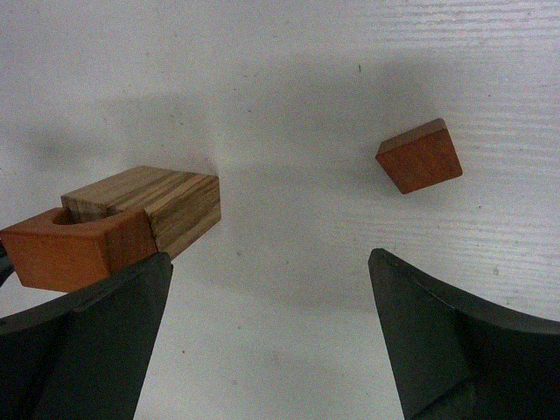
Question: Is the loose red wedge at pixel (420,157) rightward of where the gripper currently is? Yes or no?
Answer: Yes

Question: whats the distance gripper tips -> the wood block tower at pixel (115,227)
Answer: Approx. 6.4cm

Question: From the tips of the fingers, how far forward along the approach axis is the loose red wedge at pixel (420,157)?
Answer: Approx. 2.9cm

